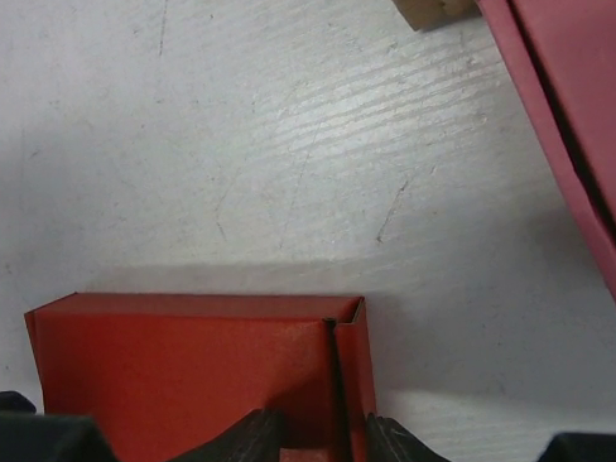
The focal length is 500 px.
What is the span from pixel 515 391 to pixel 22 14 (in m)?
0.210

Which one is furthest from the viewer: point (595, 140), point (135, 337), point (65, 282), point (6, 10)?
point (65, 282)

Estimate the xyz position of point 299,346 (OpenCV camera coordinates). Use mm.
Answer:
(-2, 31, 137)

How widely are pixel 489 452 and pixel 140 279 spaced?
0.441ft

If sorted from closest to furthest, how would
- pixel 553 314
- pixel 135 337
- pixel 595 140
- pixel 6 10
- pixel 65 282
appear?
pixel 595 140 < pixel 553 314 < pixel 135 337 < pixel 6 10 < pixel 65 282

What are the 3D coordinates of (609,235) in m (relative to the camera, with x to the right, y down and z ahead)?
(0.065, 0.001, 0.105)

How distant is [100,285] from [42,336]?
3.1 centimetres

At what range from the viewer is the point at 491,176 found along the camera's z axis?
0.132 metres

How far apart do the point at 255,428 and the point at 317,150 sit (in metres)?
0.079

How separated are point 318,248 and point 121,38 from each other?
0.315ft

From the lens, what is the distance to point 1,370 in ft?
0.779

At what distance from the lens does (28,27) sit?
179 mm

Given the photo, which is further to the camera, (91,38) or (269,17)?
(91,38)

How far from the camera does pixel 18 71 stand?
186mm

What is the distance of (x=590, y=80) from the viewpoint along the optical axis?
0.095m

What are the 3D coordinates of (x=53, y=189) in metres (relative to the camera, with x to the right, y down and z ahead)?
(-0.099, -0.016, 0.195)

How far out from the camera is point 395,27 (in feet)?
0.431

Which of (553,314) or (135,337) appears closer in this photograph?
(553,314)

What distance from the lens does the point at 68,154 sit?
0.614 ft

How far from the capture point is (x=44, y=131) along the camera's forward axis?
0.619ft

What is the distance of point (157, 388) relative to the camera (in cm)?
15.8

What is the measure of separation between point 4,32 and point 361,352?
173mm

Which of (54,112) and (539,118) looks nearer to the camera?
(539,118)
